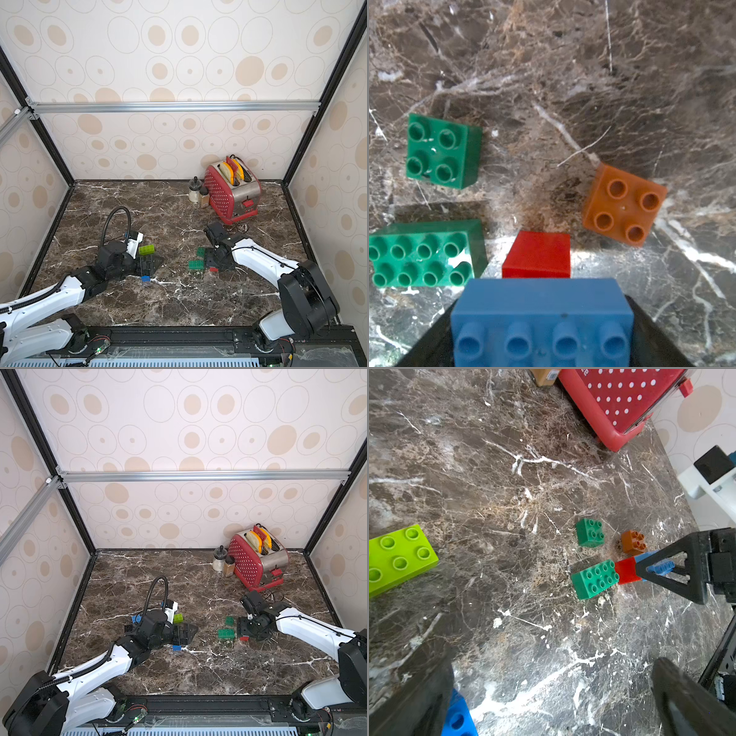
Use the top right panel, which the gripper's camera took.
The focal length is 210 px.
Ignore everything else; how wide is the orange square brick seen at 623,203?
a. 3 cm
b. 7 cm

a

Say the depth of the small red brick seen at 537,255.
a. 11 cm
b. 23 cm

a

